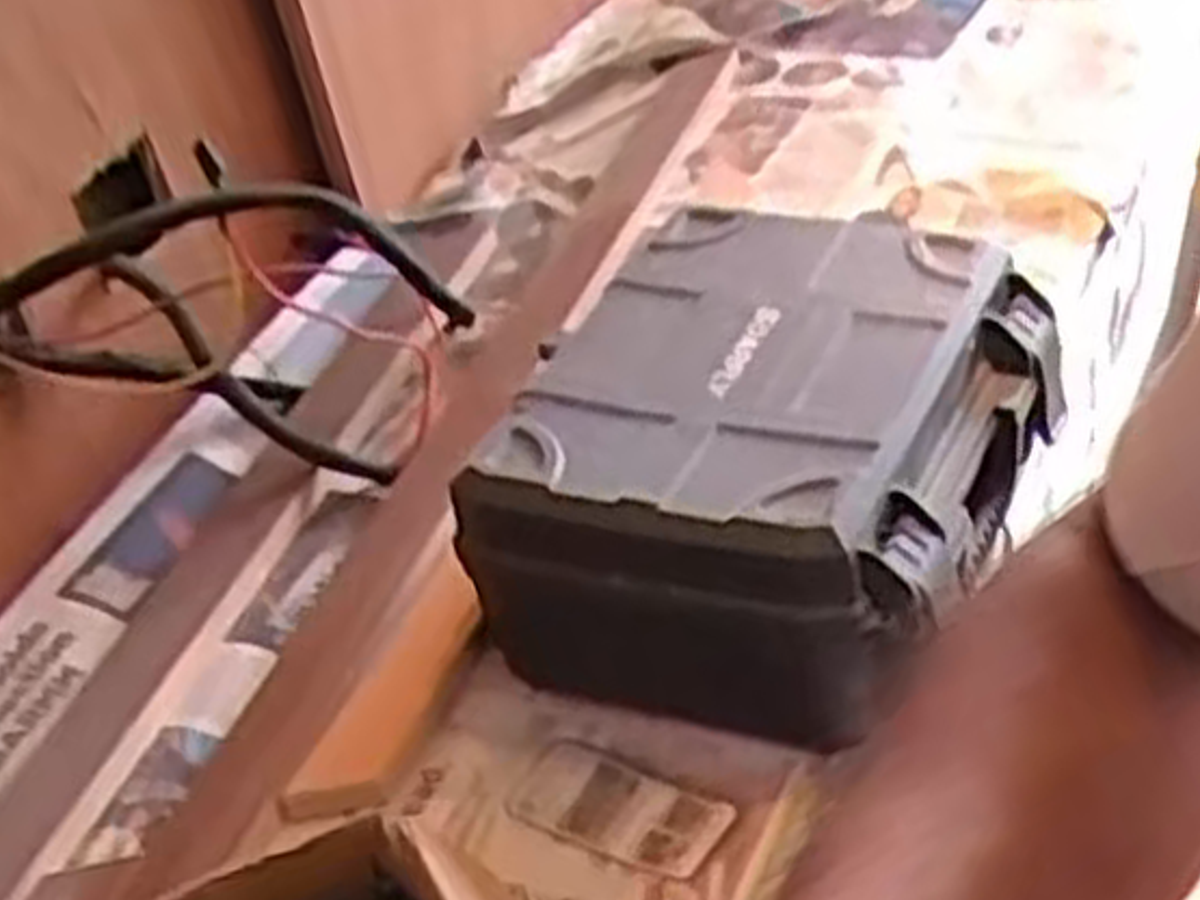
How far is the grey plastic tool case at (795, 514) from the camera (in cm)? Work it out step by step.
Edges: (926, 231), (576, 699)
Physical size ≈ 29.1 cm
Size in the image = √((926 − 576)² + (699 − 231)²) = 584 px
Focal length ≈ 1680 px
Distance from the camera = focal length × physical size ÷ size in the image = 1680 × 29.1 ÷ 584 = 83.7 cm
